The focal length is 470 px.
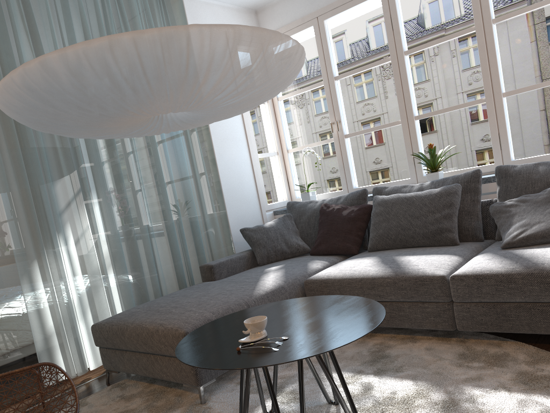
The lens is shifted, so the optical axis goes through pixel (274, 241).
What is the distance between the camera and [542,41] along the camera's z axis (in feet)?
160

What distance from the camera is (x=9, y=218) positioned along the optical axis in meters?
2.88

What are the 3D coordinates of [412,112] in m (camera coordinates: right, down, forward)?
(1.14, -1.08, 3.96)

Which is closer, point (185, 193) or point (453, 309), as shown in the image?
point (453, 309)

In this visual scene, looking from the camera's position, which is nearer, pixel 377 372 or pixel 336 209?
pixel 377 372

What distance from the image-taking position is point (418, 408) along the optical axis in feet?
6.47

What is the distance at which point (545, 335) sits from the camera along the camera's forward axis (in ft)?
8.11

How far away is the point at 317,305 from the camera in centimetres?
212

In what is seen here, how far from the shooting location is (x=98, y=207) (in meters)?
3.32

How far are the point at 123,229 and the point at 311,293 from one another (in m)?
1.45

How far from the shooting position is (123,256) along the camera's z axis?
3.44 meters

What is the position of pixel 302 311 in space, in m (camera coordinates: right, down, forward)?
(0.12, 0.30, 2.07)

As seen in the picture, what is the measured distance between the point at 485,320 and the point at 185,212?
243cm

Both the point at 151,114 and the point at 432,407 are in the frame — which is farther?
the point at 151,114

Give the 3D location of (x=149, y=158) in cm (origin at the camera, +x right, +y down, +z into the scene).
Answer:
(-97, -64, 367)

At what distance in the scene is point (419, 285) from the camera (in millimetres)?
2580

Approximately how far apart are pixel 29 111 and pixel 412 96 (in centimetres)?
2021

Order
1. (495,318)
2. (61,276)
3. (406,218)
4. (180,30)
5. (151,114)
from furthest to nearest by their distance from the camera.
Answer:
(406,218) → (61,276) → (495,318) → (151,114) → (180,30)

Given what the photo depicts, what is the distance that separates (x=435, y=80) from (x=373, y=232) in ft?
195

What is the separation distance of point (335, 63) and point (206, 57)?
39321 mm

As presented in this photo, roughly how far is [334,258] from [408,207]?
0.65m

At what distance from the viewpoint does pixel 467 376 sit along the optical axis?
2167 millimetres

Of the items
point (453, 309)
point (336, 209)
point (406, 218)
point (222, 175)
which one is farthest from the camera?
point (222, 175)
